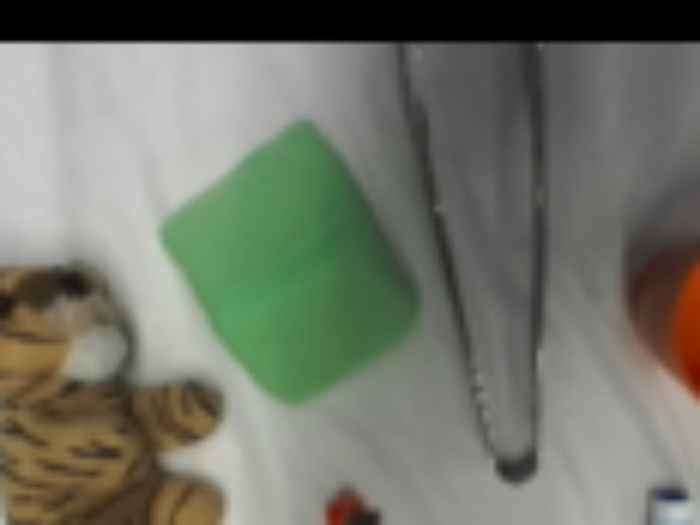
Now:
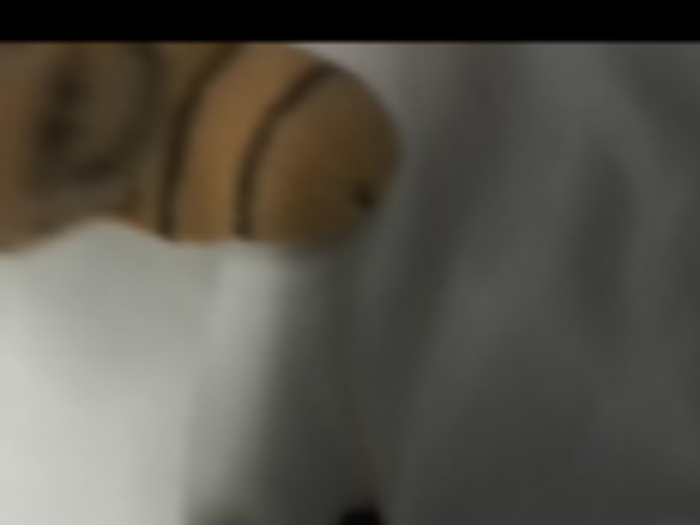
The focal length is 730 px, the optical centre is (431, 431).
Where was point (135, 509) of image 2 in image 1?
out of view
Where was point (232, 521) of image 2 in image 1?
out of view
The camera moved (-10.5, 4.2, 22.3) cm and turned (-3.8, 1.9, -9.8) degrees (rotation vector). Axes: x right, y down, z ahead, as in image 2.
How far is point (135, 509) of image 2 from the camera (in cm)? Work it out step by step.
In image 1: out of view, so can't triangulate
Depth ≈ 14.5 cm
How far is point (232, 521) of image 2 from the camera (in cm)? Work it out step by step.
In image 1: out of view, so can't triangulate
Depth ≈ 14.7 cm
